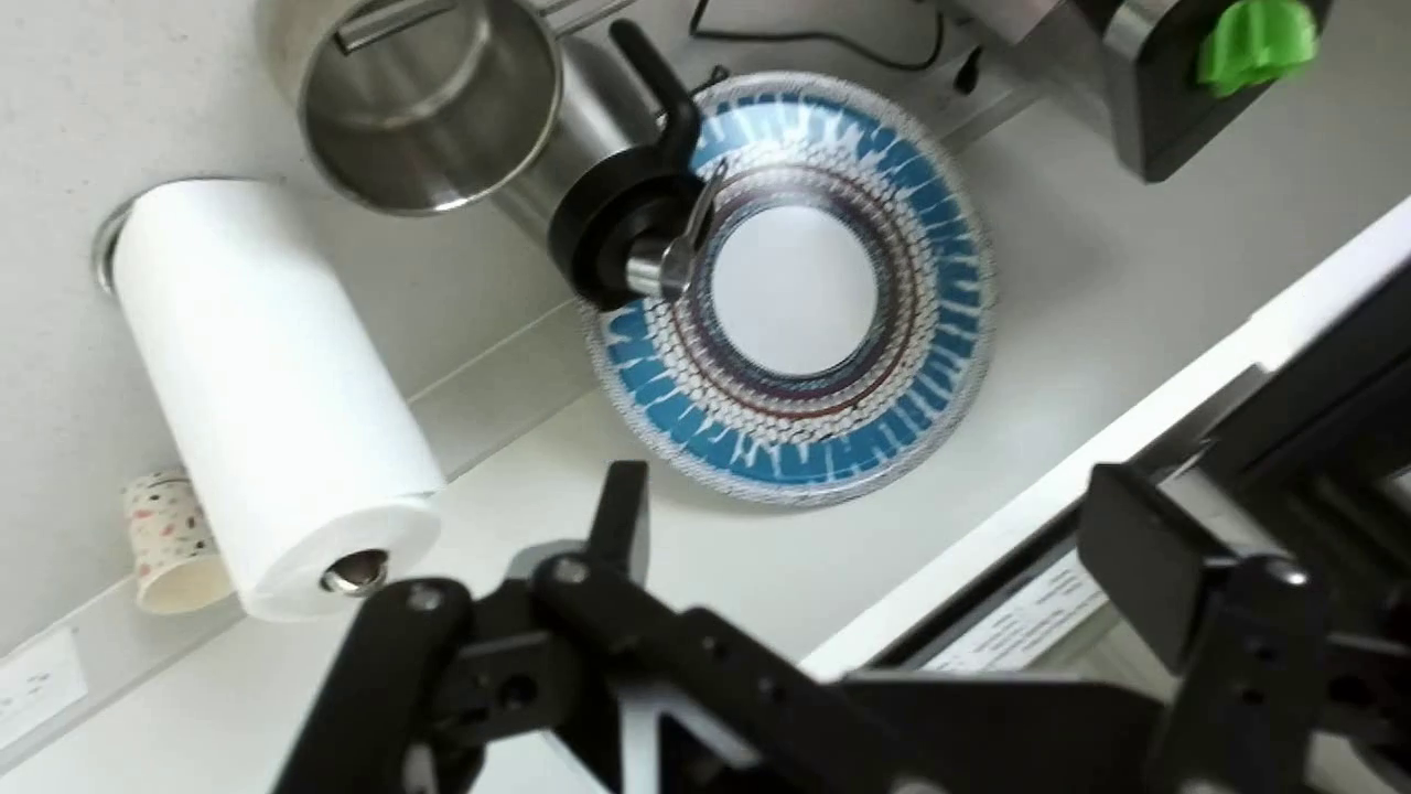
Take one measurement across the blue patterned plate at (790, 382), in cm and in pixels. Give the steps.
Real span ≈ 42.5 cm
Edges: (707, 485), (907, 114)
Apparent span = sqrt((907 - 707)^2 + (485 - 114)^2) = 421 px
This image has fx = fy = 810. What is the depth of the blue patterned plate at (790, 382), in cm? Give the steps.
Distance = focal length * real span / apparent span = 810 * 42.5 / 421 = 81.8 cm
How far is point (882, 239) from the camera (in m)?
0.817
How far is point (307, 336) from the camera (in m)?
0.514
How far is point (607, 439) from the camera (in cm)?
85.3
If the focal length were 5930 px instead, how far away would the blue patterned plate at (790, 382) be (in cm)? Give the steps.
Distance = focal length * real span / apparent span = 5930 * 42.5 / 421 = 598.6 cm
